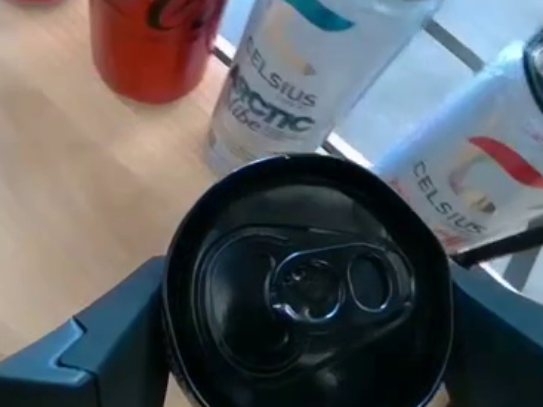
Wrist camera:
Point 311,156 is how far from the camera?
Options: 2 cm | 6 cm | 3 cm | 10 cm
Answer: 10 cm
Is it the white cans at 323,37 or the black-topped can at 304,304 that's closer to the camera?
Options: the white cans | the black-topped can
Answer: the black-topped can
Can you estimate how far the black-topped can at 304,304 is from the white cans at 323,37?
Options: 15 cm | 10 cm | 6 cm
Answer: 10 cm
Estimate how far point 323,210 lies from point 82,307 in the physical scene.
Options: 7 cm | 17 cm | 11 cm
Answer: 17 cm
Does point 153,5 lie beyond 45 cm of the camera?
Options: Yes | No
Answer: No
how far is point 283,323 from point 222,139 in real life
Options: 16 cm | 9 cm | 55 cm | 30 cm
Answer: 16 cm
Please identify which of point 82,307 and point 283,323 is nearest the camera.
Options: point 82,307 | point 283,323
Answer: point 283,323
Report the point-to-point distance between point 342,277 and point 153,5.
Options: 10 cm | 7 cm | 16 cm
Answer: 16 cm
